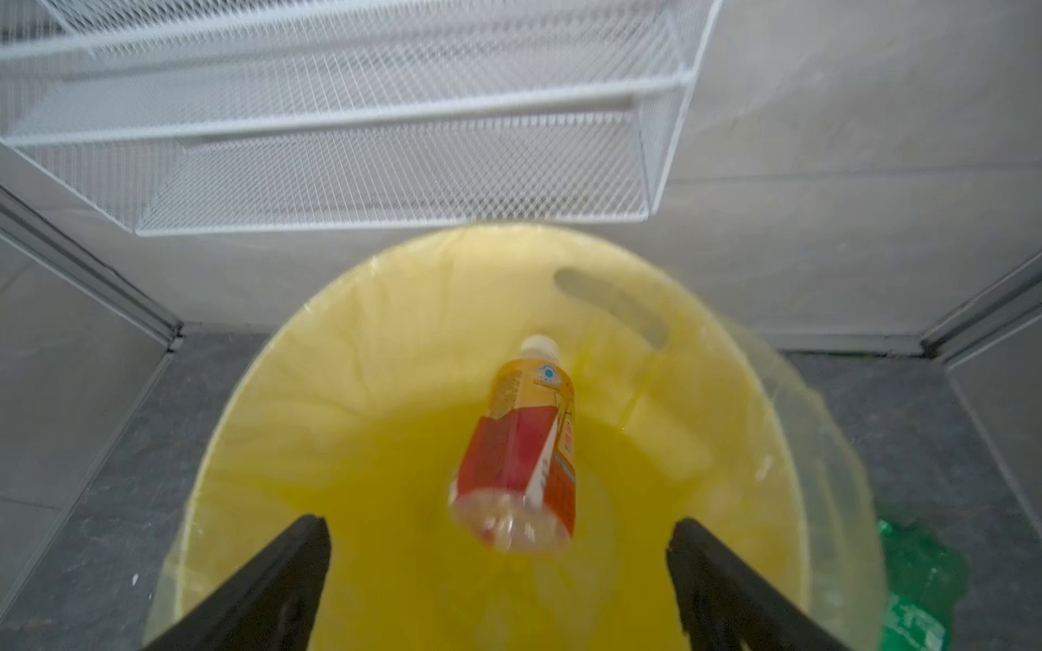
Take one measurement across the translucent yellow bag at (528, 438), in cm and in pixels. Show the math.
Real size ≈ 28.5 cm
Edge pixels: (213, 438), (843, 438)
Size in pixels = 843 - 213 = 630 px
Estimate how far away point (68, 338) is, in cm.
55.1
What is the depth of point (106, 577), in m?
0.440
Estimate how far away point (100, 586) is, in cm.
43.5
